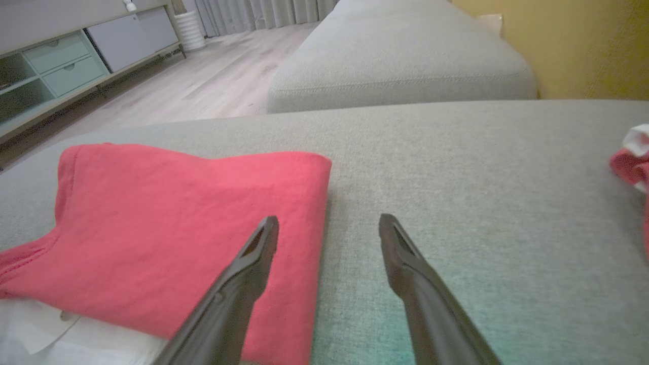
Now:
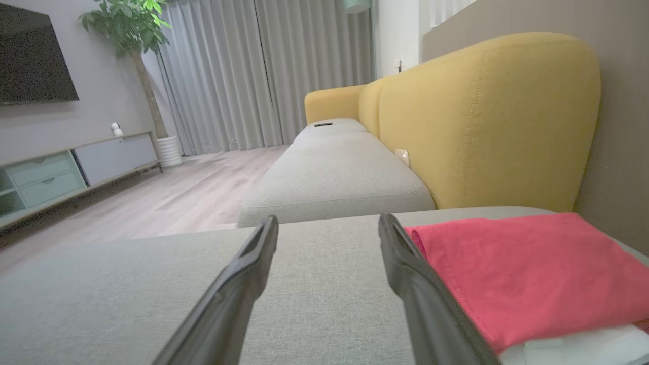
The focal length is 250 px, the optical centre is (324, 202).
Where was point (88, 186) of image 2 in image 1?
[111, 73]
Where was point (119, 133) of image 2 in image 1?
[133, 7]
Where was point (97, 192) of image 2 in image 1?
[123, 81]
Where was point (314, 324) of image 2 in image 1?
hidden
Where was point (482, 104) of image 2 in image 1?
out of view
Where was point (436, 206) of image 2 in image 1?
[539, 95]
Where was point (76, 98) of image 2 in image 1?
out of view
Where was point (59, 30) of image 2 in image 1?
out of view
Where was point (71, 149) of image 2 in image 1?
[83, 28]
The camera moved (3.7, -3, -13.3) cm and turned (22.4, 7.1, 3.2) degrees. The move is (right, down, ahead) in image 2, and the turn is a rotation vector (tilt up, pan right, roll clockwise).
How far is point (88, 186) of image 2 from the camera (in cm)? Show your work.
In image 1: (111, 73)
Lens distortion: too large to triangulate
Depth ≈ 201.8 cm
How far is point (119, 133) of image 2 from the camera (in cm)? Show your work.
In image 1: (133, 7)
Lens distortion: too large to triangulate
Depth ≈ 266.3 cm
